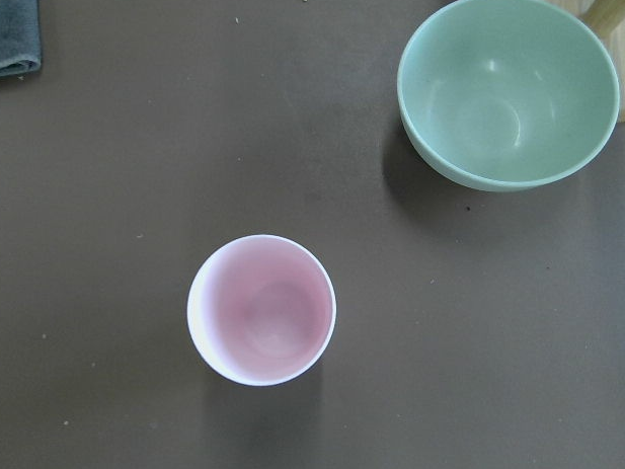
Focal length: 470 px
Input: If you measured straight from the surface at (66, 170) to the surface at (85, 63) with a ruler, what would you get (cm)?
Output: 9.2 cm
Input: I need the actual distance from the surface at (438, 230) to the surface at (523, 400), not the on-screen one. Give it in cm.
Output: 12.3 cm
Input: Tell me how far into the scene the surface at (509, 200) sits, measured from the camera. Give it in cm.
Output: 33.3 cm
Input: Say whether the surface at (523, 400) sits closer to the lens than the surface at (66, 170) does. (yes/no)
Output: Yes
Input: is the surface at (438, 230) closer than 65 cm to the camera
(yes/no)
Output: Yes
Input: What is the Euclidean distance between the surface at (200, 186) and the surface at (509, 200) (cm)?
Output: 22.4 cm
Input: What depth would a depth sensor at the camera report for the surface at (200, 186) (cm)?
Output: 34.7 cm
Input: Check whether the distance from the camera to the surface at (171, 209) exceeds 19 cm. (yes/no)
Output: Yes
